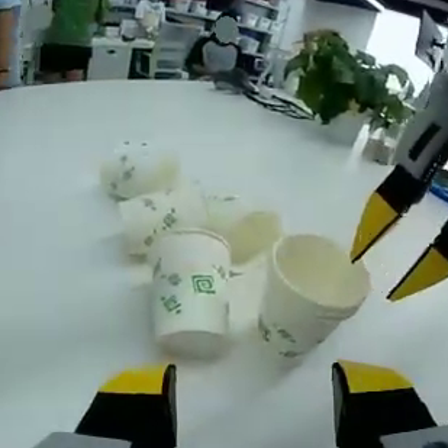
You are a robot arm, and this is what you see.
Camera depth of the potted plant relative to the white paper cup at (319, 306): farther.
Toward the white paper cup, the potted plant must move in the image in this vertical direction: down.
